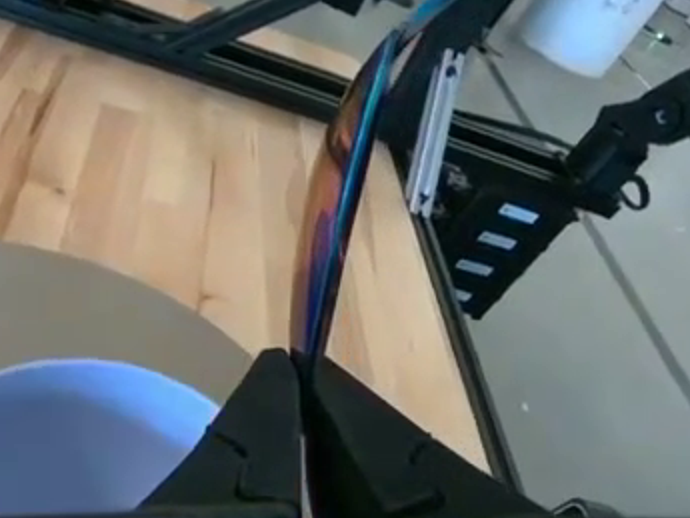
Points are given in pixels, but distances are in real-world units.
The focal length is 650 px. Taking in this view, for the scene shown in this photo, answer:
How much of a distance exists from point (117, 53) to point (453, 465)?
0.558m

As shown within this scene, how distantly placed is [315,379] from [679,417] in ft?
7.431

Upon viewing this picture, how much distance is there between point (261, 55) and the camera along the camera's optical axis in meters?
0.626

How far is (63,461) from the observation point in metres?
0.245

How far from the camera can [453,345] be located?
1.537 feet

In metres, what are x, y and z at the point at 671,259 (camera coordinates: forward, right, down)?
(2.883, 1.322, 0.002)

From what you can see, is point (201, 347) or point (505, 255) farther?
point (505, 255)

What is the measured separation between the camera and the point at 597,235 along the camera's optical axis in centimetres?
274.9

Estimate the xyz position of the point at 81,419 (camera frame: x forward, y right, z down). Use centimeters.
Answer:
(23.8, -10.2, 6.2)

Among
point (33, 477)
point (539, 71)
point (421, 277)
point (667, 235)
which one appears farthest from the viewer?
point (539, 71)

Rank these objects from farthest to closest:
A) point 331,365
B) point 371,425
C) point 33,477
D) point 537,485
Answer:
1. point 537,485
2. point 33,477
3. point 331,365
4. point 371,425

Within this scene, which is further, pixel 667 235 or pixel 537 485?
pixel 667 235

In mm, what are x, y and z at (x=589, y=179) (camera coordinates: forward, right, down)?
(725, 252, -84)

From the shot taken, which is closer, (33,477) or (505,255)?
(33,477)

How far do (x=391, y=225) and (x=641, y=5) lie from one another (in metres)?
4.000

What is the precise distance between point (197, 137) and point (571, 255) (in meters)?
2.232

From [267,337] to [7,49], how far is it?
32.0 centimetres

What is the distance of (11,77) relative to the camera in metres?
0.459

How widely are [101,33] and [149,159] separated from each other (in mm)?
154

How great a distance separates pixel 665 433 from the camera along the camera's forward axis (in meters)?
1.999

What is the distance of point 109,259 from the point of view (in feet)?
1.234

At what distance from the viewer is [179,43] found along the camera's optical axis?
555mm

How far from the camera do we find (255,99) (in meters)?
0.597
